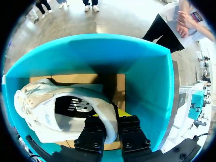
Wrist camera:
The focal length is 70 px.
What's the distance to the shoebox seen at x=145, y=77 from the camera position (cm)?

9.3cm

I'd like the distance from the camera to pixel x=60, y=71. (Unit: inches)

4.7in

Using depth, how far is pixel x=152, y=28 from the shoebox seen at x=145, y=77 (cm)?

71.8cm

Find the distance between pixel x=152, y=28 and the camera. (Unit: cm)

44.9cm

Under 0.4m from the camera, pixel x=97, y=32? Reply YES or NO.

NO

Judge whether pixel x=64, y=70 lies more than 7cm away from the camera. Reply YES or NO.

YES

